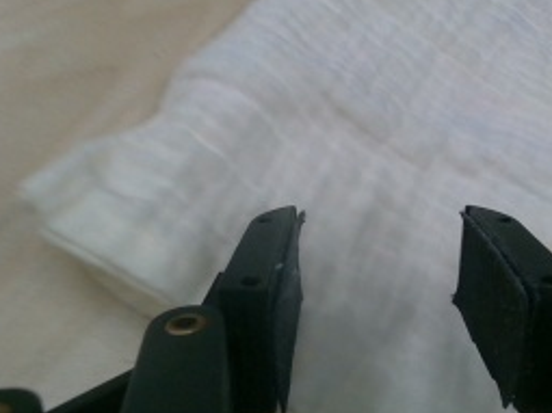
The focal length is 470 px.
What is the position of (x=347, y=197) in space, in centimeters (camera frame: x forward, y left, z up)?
(13.9, -2.2, 0.3)

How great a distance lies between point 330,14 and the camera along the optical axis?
17.0 centimetres

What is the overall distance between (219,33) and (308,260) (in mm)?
84

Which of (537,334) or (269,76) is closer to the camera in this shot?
(537,334)

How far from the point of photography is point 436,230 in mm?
138

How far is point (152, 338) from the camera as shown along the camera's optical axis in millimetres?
66

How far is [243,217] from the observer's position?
131 millimetres

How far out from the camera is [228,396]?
0.181 feet

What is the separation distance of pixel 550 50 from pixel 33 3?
191mm

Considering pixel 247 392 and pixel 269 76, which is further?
pixel 269 76

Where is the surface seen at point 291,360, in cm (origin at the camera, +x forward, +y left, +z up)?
(7.9, -0.3, -2.6)

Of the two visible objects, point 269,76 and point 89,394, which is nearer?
point 89,394

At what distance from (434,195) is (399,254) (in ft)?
0.08

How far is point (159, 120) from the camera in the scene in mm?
141

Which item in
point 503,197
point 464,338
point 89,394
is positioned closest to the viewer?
point 89,394

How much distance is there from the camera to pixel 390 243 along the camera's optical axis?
0.441 feet

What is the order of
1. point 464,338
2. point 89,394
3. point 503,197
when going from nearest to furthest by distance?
point 89,394 < point 464,338 < point 503,197

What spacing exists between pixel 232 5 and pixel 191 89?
0.137ft

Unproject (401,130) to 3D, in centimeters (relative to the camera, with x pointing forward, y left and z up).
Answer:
(15.4, -4.2, 2.5)

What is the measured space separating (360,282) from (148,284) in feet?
0.18

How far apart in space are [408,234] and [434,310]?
0.92 inches

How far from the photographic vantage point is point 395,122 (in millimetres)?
155

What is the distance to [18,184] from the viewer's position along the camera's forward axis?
12.5 cm
